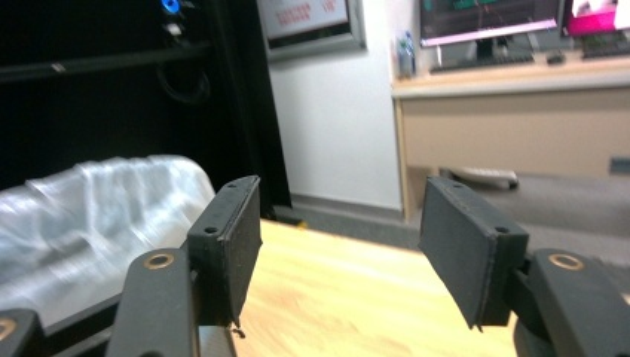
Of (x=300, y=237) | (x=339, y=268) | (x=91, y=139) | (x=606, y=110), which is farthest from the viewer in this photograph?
(x=91, y=139)

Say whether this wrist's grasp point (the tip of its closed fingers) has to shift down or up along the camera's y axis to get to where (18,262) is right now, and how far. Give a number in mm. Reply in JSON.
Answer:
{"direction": "down", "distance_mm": 68}

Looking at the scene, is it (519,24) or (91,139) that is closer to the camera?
(91,139)

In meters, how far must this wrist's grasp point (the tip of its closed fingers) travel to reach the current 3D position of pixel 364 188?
1.730

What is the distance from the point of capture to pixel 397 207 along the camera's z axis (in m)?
1.756

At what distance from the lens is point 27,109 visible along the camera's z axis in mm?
1070

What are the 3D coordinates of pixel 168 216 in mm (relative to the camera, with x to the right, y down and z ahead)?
(-88, 23, 194)

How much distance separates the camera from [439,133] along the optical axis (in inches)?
57.62

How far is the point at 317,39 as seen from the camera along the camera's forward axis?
1.577 m

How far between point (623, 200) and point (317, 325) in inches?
74.20

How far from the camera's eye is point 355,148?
1.737 m

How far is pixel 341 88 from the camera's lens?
163.2 centimetres

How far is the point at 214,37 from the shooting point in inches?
59.70

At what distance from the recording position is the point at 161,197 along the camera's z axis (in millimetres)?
321

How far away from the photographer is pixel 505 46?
167.6 cm

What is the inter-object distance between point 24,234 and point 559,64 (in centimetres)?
157.7

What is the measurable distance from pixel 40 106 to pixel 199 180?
47.81 inches

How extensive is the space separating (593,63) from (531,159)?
38.6 centimetres

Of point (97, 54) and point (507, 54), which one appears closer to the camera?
point (97, 54)

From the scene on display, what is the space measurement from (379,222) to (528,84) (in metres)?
0.940

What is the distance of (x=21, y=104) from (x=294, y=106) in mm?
1168

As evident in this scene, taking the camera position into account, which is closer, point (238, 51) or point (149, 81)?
point (149, 81)

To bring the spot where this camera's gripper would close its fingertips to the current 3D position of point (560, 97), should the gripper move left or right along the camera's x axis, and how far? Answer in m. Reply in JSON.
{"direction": "right", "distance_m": 0.879}

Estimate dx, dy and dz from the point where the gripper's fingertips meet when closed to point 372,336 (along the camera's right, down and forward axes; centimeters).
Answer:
(6.7, 20.0, 30.6)

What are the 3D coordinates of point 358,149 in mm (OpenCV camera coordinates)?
(238, -153, 1729)

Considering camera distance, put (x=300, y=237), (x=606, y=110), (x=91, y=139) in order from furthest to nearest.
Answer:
(x=91, y=139) → (x=606, y=110) → (x=300, y=237)

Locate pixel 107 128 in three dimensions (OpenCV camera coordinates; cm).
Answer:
(-82.9, -19.9, 128.8)
